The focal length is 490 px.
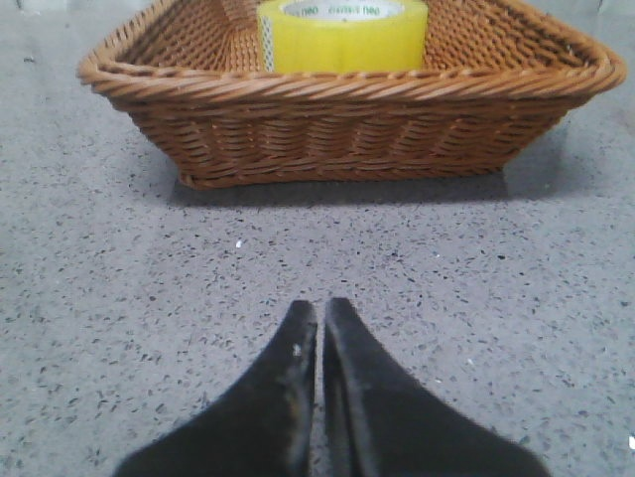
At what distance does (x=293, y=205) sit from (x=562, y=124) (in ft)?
0.64

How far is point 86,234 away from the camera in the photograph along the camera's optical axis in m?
0.23

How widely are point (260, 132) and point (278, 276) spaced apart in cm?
6.6

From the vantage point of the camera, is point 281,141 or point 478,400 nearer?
point 478,400

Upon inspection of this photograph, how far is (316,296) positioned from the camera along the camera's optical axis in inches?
7.53

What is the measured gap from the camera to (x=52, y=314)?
0.18 m

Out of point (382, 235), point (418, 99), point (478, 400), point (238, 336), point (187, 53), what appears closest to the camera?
point (478, 400)

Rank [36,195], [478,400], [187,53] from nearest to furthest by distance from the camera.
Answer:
[478,400], [36,195], [187,53]

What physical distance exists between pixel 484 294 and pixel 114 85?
0.17m

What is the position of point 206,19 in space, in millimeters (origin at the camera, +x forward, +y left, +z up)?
(406, 92, 164)

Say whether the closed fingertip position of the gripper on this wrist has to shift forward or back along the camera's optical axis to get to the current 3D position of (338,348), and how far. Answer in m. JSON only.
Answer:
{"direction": "back", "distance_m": 0.030}

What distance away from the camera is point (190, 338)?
175mm

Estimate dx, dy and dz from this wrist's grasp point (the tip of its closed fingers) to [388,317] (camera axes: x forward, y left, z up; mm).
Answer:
(66, -27, -4)

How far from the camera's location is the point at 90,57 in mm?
220

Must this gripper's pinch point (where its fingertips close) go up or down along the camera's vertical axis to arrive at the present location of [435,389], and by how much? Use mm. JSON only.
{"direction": "down", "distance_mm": 21}

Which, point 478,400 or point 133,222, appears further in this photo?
point 133,222

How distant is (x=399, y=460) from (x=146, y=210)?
0.701 ft

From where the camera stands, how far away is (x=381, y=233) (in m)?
0.23

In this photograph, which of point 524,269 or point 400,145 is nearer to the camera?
point 524,269

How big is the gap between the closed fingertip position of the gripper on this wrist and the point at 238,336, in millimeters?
66

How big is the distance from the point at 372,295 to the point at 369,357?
0.359 ft

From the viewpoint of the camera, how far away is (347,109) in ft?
0.69

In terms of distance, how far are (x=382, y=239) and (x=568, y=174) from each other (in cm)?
12.2

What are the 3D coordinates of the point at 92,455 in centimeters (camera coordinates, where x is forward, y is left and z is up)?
(14.0, 6.4, -6.7)

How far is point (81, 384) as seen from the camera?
16.0cm

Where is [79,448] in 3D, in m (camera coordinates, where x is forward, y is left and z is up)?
(0.142, 0.069, -0.066)

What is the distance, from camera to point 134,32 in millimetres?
265
